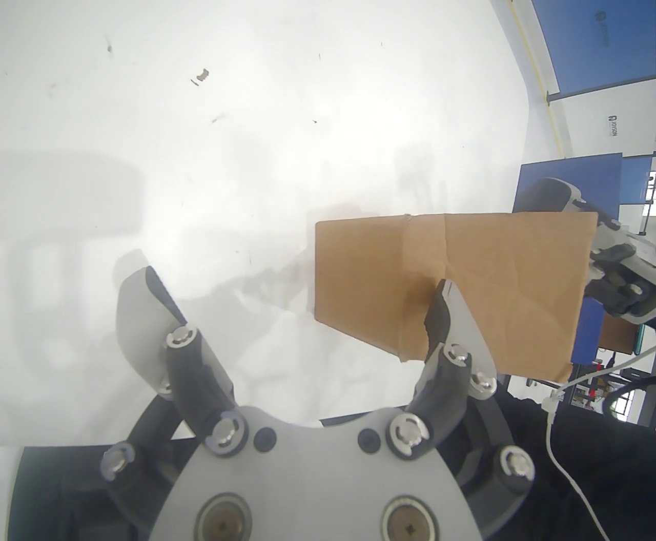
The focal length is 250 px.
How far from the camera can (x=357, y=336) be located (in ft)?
0.531

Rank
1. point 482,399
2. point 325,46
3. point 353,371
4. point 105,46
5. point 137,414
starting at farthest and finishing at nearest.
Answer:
point 353,371, point 325,46, point 137,414, point 105,46, point 482,399

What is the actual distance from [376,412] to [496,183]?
46.0 centimetres

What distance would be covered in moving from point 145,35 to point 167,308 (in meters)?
0.138

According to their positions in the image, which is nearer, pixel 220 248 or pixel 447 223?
pixel 447 223

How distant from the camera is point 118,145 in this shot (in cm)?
11.3

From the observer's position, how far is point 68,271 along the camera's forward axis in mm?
107

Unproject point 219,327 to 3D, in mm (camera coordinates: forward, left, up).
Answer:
(154, 62, -36)

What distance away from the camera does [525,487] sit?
0.055 meters

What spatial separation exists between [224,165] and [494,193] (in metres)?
0.423

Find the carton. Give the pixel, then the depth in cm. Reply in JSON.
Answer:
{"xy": [486, 288], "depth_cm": 12.9}

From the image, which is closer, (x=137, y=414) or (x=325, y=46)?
(x=137, y=414)

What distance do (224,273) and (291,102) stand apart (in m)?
0.124

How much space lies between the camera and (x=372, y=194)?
0.221 m

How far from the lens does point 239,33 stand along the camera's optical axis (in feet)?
0.453

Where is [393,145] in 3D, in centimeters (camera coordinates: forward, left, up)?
(23.0, -7.1, 11.8)

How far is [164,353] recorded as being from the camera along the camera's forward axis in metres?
0.078

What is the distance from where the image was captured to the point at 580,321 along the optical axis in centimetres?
40.0
